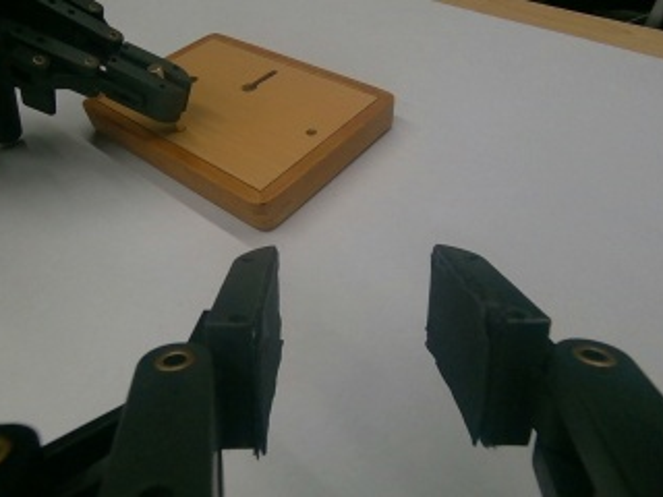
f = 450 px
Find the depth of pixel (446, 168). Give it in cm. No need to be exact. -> 26 cm
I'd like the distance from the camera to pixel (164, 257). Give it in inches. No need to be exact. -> 9 in
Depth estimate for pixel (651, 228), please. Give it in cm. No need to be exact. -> 23 cm
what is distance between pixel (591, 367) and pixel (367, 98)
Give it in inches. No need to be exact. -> 9 in
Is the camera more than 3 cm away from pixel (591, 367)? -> yes
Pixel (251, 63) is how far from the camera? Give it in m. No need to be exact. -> 0.31 m
